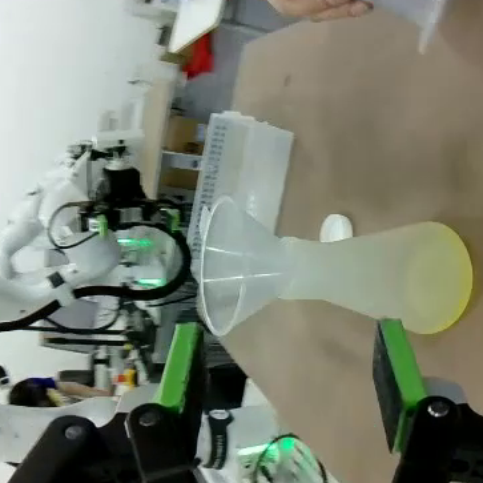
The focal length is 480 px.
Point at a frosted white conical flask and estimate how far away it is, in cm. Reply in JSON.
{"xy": [407, 273], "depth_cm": 37.4}
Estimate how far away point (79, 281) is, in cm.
80.0
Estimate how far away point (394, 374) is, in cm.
11.7
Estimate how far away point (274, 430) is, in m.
0.91
